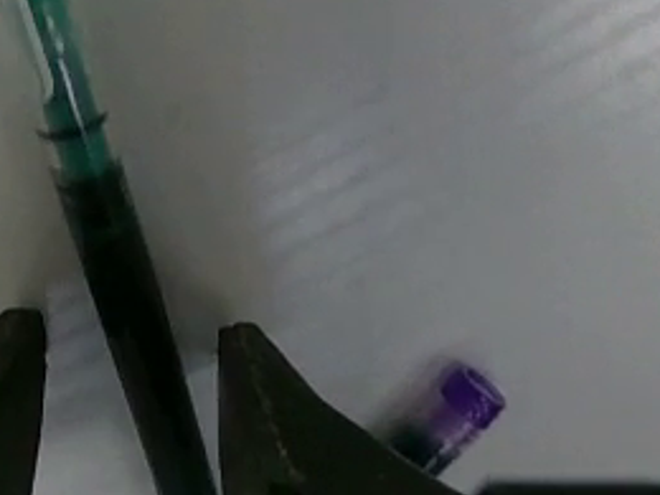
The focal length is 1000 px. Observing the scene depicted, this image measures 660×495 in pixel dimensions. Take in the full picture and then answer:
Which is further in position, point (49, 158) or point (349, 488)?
point (49, 158)

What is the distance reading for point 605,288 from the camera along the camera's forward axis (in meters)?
0.164

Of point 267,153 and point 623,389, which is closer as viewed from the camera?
point 267,153

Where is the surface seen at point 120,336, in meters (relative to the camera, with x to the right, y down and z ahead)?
(-0.030, 0.013, 0.141)

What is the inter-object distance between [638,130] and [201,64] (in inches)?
2.53

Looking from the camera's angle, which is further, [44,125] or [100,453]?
[100,453]

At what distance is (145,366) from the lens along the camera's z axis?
0.472 feet

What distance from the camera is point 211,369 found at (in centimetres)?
15.6

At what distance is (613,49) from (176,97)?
0.061 m

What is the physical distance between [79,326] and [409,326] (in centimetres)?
5.1

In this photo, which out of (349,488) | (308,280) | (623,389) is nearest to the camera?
(349,488)

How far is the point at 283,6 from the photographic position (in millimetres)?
132

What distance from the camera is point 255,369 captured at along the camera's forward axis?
11.7 centimetres

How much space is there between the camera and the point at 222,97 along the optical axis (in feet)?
0.446

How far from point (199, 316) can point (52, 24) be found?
0.050 metres

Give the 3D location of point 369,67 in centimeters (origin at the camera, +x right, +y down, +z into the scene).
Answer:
(0.5, -2.5, 13.9)

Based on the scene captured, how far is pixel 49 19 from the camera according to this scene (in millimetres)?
123

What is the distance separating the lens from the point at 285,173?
14.3 cm

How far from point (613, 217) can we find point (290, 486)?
90 millimetres

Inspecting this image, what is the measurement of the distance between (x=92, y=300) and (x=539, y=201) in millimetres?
67

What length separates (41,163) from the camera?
0.440 feet

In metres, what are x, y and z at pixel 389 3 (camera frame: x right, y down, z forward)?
(0.008, -0.032, 0.135)

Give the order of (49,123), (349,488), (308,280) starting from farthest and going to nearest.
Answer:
(308,280)
(49,123)
(349,488)
